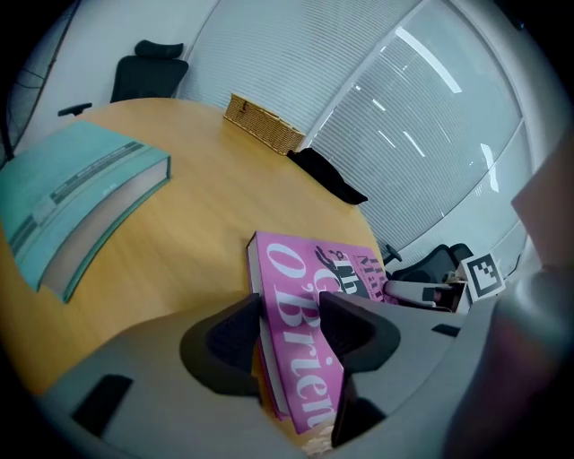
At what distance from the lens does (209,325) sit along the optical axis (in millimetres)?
47

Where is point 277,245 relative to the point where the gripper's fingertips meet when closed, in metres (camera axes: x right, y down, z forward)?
(-0.018, -0.038, 0.017)

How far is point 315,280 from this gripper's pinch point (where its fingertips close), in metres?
0.019

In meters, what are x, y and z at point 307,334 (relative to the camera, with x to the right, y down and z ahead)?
(0.015, 0.081, 0.088)

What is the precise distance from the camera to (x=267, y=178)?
10.11 inches

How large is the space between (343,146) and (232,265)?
790mm

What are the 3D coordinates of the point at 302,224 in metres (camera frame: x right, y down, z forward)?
(0.024, -0.008, 0.223)

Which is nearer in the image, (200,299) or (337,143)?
(200,299)

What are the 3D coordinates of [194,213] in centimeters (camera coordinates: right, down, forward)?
(-10.0, -1.7, 12.7)

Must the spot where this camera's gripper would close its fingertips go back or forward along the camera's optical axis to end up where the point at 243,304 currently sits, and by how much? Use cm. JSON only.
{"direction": "back", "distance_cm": 3.7}

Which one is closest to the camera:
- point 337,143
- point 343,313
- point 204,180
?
point 343,313

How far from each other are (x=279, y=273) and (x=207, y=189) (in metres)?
0.140

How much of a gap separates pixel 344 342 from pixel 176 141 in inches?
13.73

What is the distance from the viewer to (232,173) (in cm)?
20.7

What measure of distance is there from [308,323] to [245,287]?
0.205 feet

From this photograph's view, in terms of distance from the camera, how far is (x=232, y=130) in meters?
0.342

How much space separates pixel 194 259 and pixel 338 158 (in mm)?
801

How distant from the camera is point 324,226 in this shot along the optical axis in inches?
10.24

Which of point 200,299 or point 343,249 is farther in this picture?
point 343,249

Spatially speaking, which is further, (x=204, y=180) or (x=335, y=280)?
(x=204, y=180)

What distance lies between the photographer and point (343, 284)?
141 mm

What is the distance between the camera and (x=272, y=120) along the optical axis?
1.161 feet

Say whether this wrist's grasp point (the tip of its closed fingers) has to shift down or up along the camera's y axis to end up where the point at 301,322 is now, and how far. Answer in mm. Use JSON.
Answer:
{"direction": "down", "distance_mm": 22}

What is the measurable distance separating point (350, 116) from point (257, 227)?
77.1cm

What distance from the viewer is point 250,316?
75 mm

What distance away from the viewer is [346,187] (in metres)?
0.463

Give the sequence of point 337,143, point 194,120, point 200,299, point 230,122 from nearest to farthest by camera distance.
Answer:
point 200,299 → point 194,120 → point 230,122 → point 337,143
